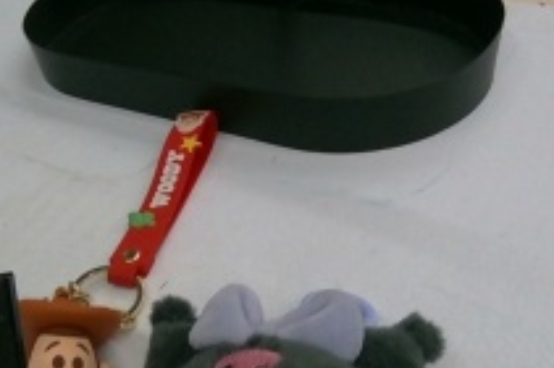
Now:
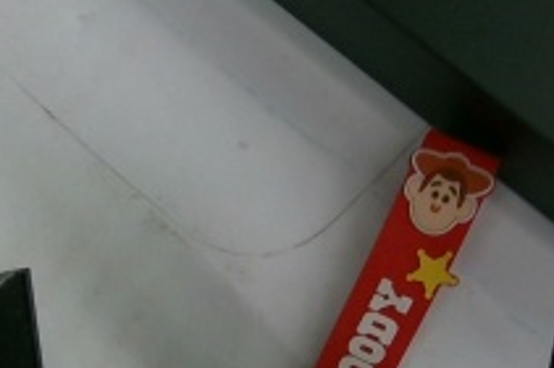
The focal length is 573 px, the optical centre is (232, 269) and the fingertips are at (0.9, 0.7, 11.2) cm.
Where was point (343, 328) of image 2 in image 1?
[157, 175]
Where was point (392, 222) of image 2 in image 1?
[171, 134]
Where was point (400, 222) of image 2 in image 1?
[174, 133]
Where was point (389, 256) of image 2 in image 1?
[171, 143]
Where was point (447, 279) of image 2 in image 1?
[197, 144]
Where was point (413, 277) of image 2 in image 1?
[182, 146]
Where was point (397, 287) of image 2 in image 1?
[177, 152]
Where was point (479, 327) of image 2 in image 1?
[226, 178]
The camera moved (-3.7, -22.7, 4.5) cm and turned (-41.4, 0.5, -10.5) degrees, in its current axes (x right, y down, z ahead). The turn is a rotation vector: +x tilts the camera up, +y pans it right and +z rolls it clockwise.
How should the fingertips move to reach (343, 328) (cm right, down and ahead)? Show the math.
In image 1: (157, 175)
Lens distortion: small
Without the rotation = (157, 175) rotated by (41.4, -0.5, 10.5) degrees = (191, -455)
Shift in y = -455 - 328 = -783 px
Pixels from centre = -455 - 269 = -724 px
Depth = (focal length · move down - pixels from centre · move ahead) / shift = (573 · (-22.7) - (-724) · 4.5) / (-783) = (-13007.1 - (-3258)) / (-783) = -9749.1 / (-783) = 12.5 cm
Right of the camera = (x - centre x) · depth / focal length = (343 - 232) · 12.5 / 573 = 2.4 cm
Down from the camera = (y - centre y) · depth / focal length = (328 - 269) · 12.5 / 573 = 1.3 cm
From the fingertips = (right, down, depth) - fingertips = (2.4, 1.3, 12.5) - (0.9, 0.7, 11.2) = (1.5, 0.6, 1.3) cm
Between the fingers? maybe
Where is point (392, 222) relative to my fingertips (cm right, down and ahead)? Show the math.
In image 1: (171, 134)
Lens distortion: small
Without the rotation = (171, 134) rotated by (41.4, -0.5, 10.5) degrees = (223, -557)
Shift in y = -557 - 222 = -779 px
Pixels from centre = -557 - 269 = -826 px
Depth = (focal length · move down - pixels from centre · move ahead) / shift = (573 · (-22.7) - (-826) · 4.5) / (-779) = (-13007.1 - (-3717)) / (-779) = -9290.1 / (-779) = 11.9 cm
Right of the camera = (x - centre x) · depth / focal length = (392 - 232) · 11.9 / 573 = 3.3 cm
Down from the camera = (y - centre y) · depth / focal length = (222 - 269) · 11.9 / 573 = -1.0 cm
From the fingertips = (right, down, depth) - fingertips = (3.3, -1.0, 11.9) - (0.9, 0.7, 11.2) = (2.4, -1.7, 0.7) cm
Between the fingers? maybe
